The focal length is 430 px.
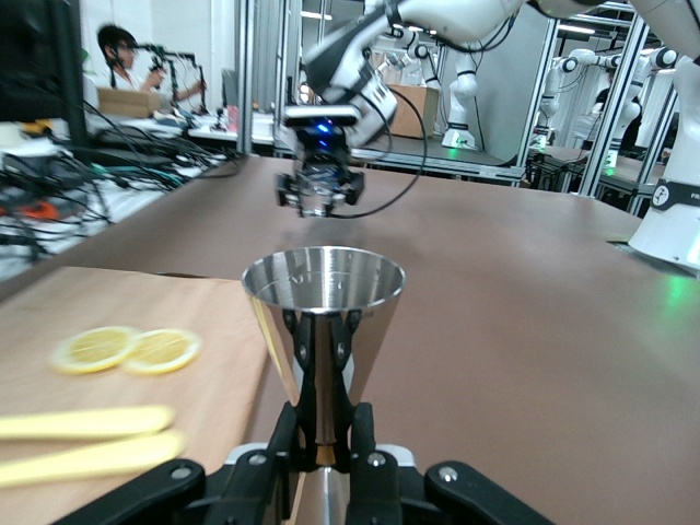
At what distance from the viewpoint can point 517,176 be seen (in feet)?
6.661

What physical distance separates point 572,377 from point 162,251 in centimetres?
51.5

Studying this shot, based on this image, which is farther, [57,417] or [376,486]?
[57,417]

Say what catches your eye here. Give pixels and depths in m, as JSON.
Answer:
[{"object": "jigger", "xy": [323, 317], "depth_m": 0.107}]

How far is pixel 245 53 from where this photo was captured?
1.405 m

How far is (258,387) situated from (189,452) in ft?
0.258

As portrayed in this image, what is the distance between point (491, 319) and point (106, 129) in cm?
94.6

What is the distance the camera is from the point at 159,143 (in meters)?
1.129

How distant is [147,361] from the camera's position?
0.320 m

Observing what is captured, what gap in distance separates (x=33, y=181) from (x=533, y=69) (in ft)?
6.846

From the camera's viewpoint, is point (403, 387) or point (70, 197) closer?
point (403, 387)

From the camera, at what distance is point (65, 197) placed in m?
0.677

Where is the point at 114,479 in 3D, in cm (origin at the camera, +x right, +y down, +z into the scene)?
(-13.0, 11.6, 22.9)

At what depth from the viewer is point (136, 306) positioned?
0.400m

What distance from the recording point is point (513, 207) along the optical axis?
1146mm

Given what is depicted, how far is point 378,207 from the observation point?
0.949 m

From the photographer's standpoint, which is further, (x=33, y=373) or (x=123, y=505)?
(x=33, y=373)

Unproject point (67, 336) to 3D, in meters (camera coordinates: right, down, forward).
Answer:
(-0.234, 0.057, 0.343)
